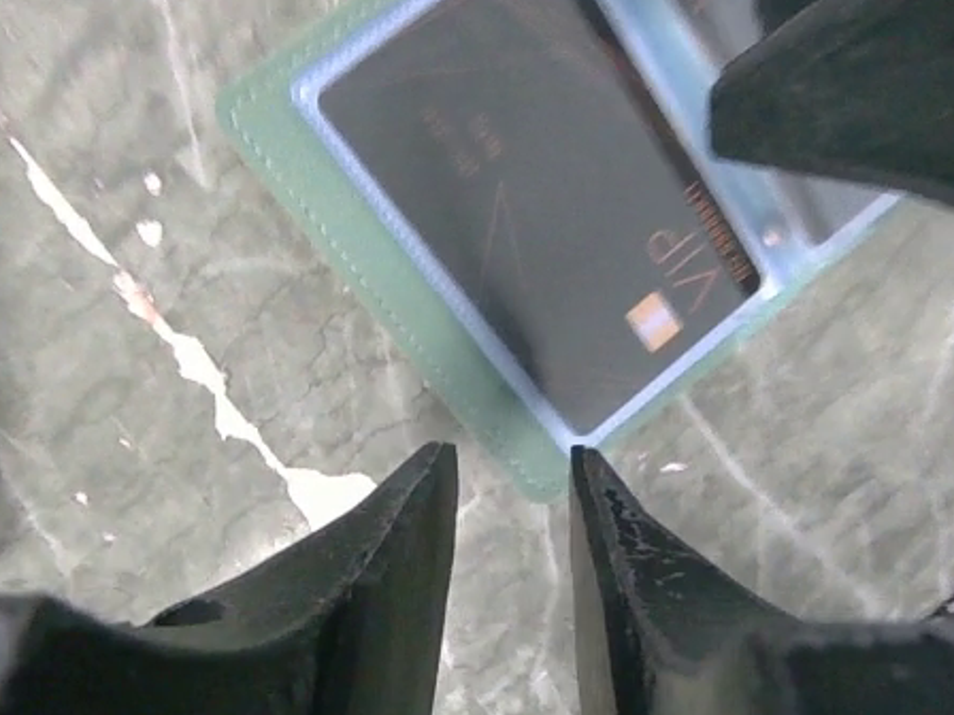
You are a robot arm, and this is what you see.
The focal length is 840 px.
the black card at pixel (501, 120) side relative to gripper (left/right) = Left
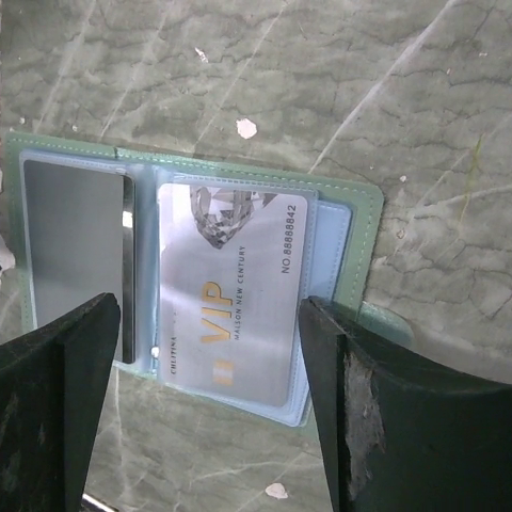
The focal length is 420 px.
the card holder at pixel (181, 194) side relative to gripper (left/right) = Left
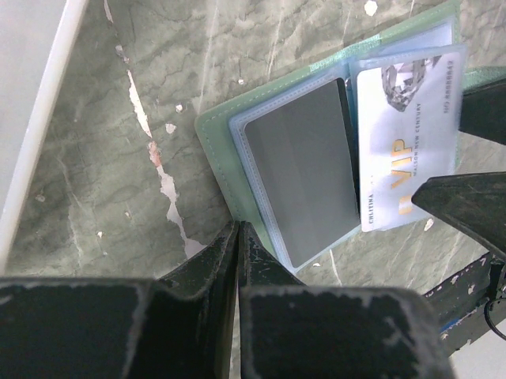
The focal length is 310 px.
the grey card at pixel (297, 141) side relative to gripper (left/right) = Right
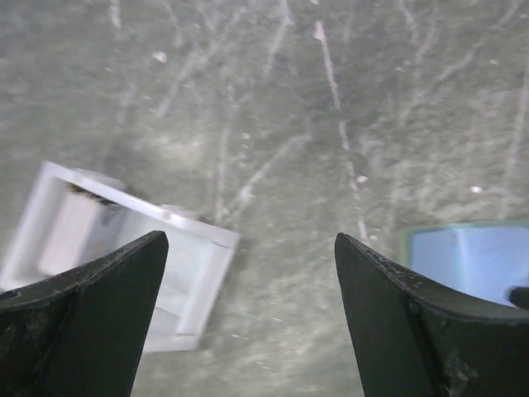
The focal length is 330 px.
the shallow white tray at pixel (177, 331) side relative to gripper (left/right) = Left
